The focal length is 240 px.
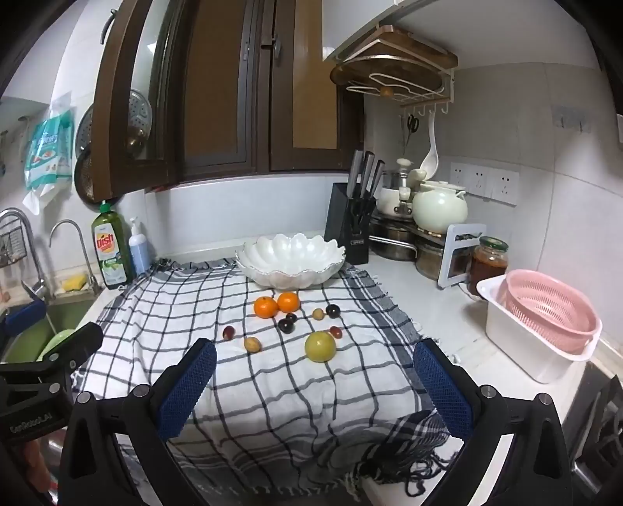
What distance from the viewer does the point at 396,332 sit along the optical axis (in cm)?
41.9

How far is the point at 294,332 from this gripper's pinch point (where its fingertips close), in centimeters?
31.0

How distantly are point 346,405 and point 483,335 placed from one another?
0.322m

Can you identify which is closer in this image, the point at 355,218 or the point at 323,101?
the point at 355,218

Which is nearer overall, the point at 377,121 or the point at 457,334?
the point at 457,334

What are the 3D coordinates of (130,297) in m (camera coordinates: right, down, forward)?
(-0.490, 0.078, 0.498)

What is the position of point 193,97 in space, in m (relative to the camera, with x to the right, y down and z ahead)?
(-0.443, -0.621, 0.629)

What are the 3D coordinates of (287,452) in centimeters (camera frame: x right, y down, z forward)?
(-4.6, 31.0, 31.4)

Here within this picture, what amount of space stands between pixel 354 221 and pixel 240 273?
1.145 feet

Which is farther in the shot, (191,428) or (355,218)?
(355,218)

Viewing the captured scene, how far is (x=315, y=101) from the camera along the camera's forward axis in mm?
725

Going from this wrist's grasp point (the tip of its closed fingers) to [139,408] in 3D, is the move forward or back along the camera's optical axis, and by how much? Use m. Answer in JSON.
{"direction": "back", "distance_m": 0.075}

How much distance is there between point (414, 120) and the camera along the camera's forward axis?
617mm

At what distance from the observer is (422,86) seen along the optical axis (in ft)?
1.525

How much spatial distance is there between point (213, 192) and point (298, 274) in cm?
40.6

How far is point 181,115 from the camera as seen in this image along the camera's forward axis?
63.6 cm

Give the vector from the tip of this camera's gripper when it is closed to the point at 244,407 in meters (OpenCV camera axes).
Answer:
(-0.095, 0.149, 0.142)

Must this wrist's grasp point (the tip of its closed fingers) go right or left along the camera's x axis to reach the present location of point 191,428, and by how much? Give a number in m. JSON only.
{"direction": "left", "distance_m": 0.162}

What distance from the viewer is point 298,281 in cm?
51.8

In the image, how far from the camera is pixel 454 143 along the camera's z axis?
608 mm

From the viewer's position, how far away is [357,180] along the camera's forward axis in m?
0.611

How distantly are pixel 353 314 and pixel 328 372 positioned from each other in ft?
0.537

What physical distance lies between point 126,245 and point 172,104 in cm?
46.3

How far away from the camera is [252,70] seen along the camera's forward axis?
63.5cm

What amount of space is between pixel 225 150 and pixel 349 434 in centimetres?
89.4

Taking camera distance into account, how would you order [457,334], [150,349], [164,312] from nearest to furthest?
[150,349], [457,334], [164,312]

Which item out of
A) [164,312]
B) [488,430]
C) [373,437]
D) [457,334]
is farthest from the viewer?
[164,312]
